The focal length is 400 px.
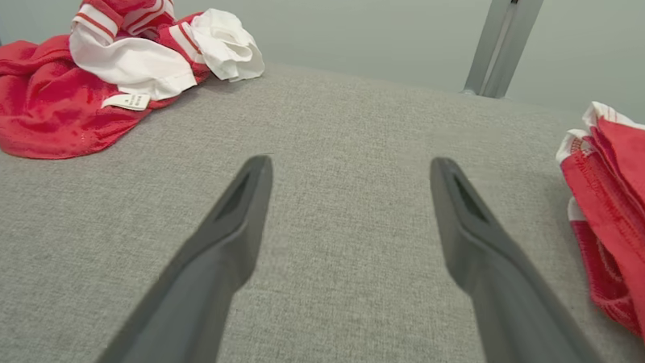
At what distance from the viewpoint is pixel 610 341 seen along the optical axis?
19.8 cm

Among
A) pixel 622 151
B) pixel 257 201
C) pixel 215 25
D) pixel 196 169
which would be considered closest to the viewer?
pixel 257 201

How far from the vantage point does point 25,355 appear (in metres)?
0.179

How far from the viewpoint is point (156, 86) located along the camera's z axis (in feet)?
1.049

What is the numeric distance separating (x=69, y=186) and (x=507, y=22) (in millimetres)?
668

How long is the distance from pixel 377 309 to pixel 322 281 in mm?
32

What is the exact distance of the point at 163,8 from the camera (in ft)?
1.193

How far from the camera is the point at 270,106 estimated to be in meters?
0.344

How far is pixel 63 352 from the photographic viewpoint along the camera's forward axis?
180 millimetres

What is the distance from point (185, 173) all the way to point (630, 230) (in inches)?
10.38

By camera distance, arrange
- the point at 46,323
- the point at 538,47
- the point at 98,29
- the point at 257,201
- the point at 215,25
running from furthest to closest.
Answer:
1. the point at 538,47
2. the point at 215,25
3. the point at 98,29
4. the point at 46,323
5. the point at 257,201

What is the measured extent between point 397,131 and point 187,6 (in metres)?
0.558

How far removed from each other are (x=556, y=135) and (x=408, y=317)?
258mm

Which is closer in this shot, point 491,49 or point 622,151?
point 622,151

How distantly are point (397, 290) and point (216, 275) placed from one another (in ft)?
0.502

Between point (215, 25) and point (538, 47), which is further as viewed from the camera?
point (538, 47)

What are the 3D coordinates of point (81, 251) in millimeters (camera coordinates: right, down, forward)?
(-129, 37, 218)

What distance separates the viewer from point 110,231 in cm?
22.9

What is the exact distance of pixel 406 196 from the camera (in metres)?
0.265

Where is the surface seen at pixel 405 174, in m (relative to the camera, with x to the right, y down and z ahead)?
(0.059, -0.005, 0.283)

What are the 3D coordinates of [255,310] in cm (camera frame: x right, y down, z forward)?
(-3.2, 6.3, 19.9)

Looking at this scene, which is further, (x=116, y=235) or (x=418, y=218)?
(x=418, y=218)

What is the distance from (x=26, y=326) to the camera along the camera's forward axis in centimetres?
18.7
